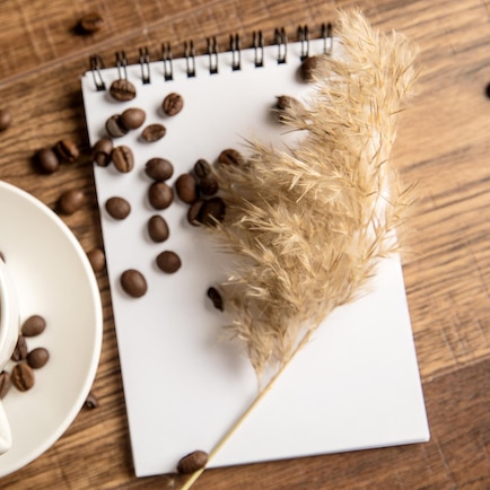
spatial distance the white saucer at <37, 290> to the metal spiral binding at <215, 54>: 0.116 meters
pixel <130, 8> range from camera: 0.458 meters
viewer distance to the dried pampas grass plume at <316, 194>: 0.420 meters
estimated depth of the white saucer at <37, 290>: 0.425 meters
